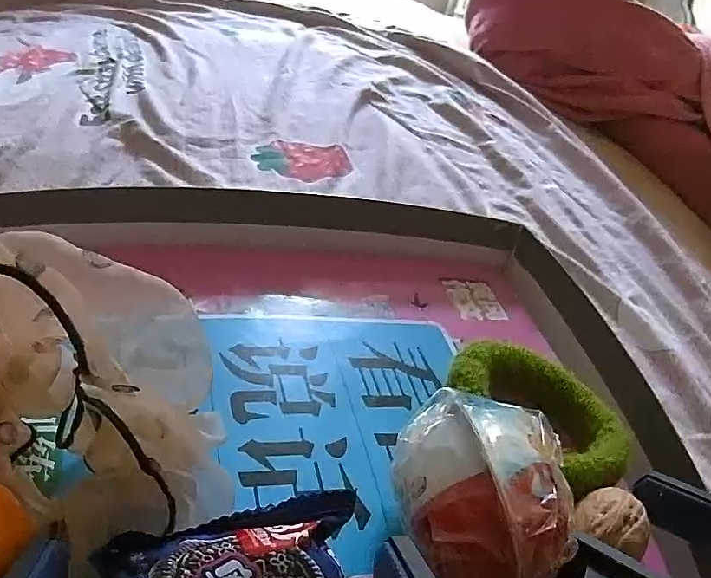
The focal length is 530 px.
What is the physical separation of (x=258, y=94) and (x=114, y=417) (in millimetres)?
373

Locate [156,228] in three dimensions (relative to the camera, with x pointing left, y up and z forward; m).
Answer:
(0.090, 0.030, 0.235)

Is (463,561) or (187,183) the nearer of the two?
(463,561)

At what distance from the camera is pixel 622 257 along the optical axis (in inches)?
15.74

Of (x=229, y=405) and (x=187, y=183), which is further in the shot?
(x=187, y=183)

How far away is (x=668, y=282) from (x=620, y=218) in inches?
3.32

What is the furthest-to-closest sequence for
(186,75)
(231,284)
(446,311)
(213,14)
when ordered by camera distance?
(213,14)
(186,75)
(446,311)
(231,284)

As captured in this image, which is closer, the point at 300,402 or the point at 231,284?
the point at 300,402

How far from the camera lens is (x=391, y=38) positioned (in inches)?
28.07

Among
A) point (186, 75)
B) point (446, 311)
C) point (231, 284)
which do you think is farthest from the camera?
point (186, 75)

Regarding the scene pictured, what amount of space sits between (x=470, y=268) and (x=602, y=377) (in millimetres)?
94

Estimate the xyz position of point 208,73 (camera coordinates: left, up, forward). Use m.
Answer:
(0.118, 0.197, 0.440)

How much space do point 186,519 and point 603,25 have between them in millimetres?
866

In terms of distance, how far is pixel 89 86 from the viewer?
371mm

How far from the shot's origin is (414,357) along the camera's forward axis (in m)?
0.227

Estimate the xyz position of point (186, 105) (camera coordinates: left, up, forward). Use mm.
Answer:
(118, 144, 377)

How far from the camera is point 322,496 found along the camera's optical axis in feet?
0.422

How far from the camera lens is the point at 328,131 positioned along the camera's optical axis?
0.402m

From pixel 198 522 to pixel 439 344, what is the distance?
14.5 cm

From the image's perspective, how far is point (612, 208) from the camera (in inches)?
18.51

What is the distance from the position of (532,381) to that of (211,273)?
146 mm

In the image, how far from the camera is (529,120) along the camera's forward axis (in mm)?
577

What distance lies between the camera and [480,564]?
0.119m
